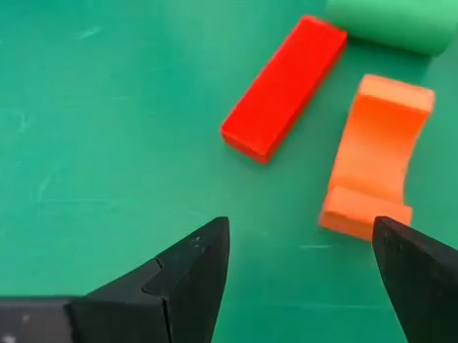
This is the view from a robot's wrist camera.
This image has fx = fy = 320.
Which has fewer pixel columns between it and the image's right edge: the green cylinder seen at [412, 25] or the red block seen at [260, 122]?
the green cylinder
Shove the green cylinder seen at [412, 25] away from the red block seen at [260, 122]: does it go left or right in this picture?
right
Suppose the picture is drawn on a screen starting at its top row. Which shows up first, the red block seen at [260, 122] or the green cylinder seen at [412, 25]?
the green cylinder
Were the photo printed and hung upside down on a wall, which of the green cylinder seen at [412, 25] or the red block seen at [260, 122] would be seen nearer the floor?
the green cylinder
